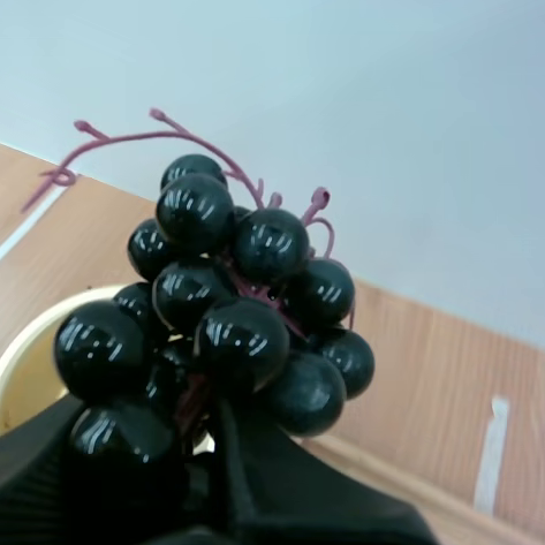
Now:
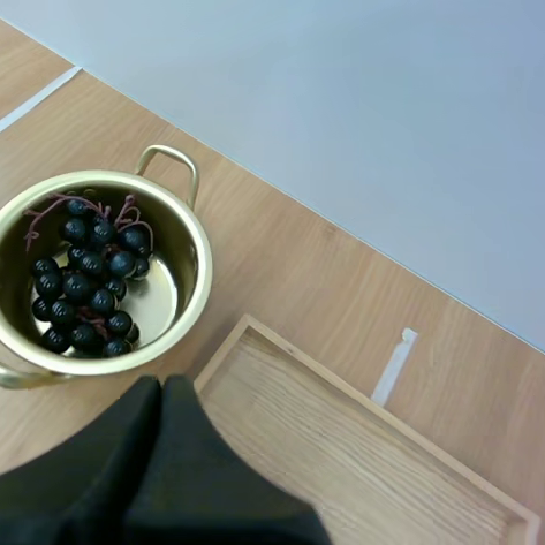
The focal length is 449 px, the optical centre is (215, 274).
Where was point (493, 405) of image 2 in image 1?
out of view
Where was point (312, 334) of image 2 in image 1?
[382, 427]
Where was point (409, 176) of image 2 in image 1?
[457, 225]
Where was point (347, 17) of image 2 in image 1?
[345, 71]
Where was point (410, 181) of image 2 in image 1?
[459, 230]
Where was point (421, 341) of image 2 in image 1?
[517, 411]
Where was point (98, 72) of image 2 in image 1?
[94, 174]
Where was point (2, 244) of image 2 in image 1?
[8, 396]
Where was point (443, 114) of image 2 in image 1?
[484, 152]
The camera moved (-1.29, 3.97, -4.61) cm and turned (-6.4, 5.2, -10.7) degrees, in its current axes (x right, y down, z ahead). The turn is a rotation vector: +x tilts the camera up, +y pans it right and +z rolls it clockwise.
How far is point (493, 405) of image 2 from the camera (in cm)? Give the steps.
In image 1: out of view, so can't triangulate
Depth ≈ 38.1 cm
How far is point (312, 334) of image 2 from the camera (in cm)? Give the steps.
In image 1: (382, 427)
Lens distortion: small
Without the rotation = (382, 427) rotated by (6.4, -5.2, 10.7) degrees = (308, 393)
Parallax in y = 393 − 334 = 59 px
Pixels from centre = 393 − 274 = 119 px
Depth = (focal length × move down − pixels from centre × move ahead) / parallax = (449 × 3.97 − 119 × (-4.61)) / 59 = (1782.53 − (-548.59)) / 59 = 2331.12 / 59 = 39.5 cm
